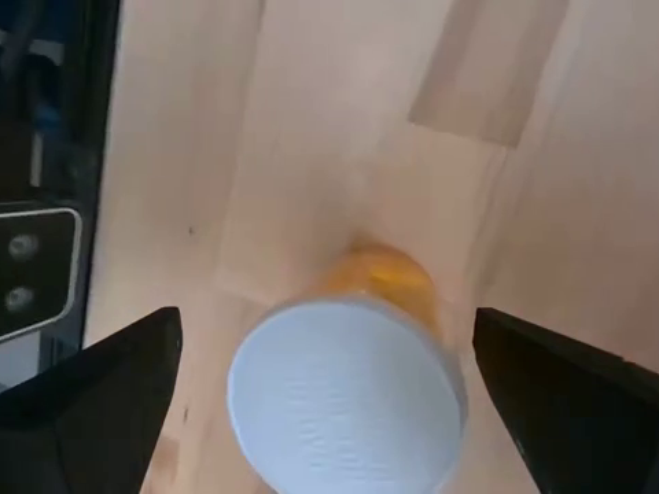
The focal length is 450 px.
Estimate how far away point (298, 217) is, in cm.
14.7
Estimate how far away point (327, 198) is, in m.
0.142
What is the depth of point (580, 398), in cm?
7.3
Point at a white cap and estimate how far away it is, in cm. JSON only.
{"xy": [346, 402], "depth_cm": 8.1}
